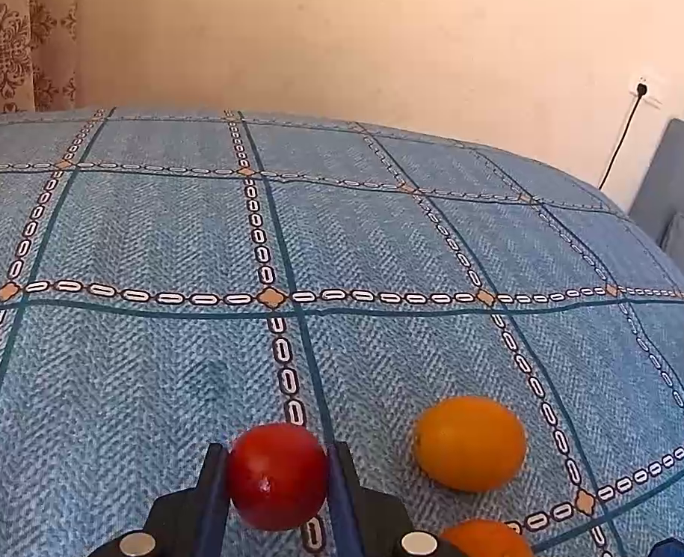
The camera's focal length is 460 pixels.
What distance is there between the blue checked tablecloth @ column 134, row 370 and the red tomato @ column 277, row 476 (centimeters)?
8.9
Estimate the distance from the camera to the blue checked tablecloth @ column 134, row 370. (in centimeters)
16.2
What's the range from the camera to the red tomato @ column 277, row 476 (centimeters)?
10.2
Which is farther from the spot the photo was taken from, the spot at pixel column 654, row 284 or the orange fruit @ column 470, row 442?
spot at pixel column 654, row 284
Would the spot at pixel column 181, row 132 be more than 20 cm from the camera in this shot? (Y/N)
Y
